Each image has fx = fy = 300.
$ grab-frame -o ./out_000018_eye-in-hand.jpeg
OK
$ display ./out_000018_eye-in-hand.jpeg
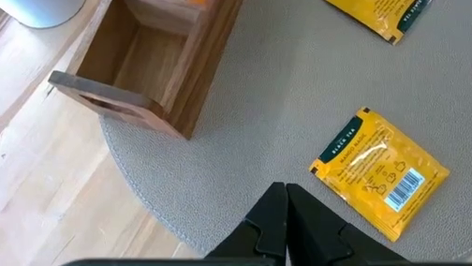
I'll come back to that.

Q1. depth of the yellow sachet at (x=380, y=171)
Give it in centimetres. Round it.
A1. 21

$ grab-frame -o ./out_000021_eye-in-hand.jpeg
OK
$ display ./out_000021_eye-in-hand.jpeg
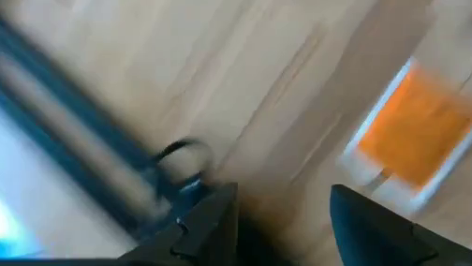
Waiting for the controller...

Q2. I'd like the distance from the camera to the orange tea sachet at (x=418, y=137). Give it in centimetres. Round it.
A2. 20

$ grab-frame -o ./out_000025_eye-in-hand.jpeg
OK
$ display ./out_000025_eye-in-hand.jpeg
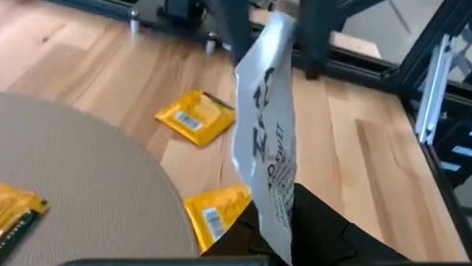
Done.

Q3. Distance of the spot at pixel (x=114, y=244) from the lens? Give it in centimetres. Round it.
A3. 23

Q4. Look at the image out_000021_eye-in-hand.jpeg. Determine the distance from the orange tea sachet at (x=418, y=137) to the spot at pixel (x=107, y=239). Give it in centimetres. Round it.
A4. 29

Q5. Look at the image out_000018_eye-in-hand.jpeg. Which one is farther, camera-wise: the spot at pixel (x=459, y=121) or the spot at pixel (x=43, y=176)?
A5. spot at pixel (x=43, y=176)

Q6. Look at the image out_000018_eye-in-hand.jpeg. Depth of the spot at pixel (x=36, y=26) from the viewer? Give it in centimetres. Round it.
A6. 29

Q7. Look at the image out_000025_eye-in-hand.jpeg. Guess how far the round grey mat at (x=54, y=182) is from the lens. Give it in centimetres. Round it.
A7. 26

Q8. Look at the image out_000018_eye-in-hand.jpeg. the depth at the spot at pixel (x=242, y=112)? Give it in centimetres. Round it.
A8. 24

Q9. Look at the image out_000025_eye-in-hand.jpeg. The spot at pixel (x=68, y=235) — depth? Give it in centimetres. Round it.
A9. 23

